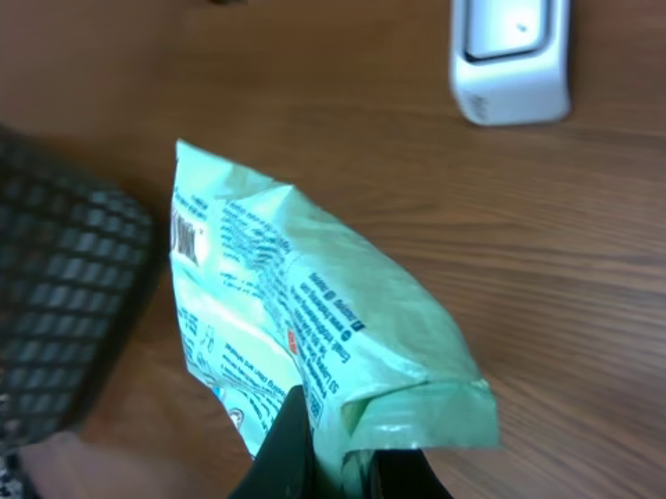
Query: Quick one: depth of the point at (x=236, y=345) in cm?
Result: 12.0
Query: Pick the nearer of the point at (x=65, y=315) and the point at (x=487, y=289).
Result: point at (x=487, y=289)
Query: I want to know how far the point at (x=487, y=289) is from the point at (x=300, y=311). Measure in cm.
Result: 31.1
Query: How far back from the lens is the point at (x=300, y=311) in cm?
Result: 9.0
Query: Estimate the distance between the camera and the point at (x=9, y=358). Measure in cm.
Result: 53.1
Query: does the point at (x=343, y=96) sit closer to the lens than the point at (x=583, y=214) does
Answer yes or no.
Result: No.
